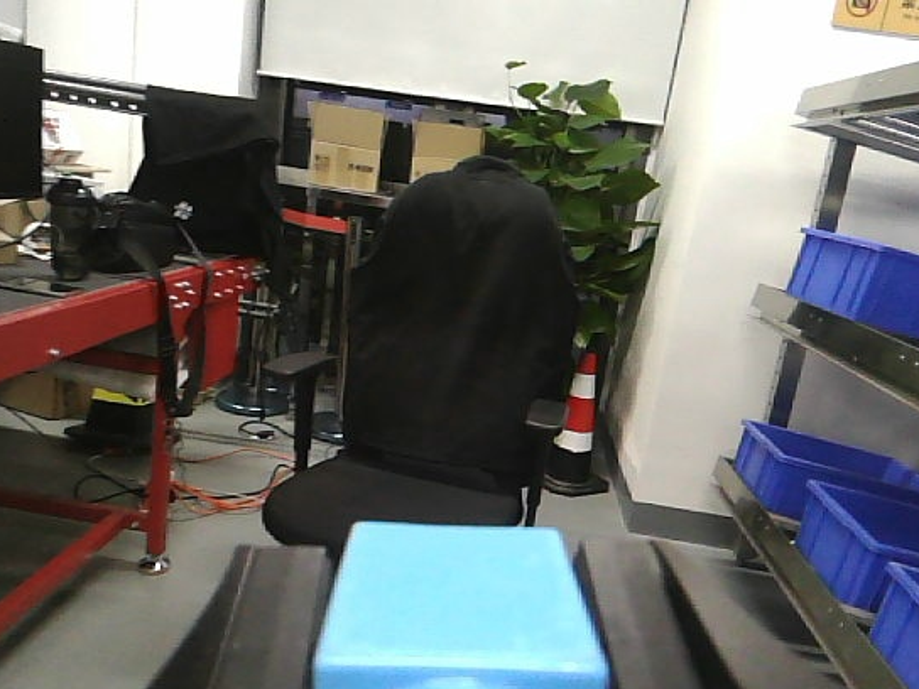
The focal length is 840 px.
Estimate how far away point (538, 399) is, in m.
1.664
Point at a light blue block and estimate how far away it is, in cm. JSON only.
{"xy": [462, 666], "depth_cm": 8.0}
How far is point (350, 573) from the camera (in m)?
0.096
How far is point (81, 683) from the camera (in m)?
1.536
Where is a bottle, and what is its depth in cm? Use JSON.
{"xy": [71, 201], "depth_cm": 149.8}
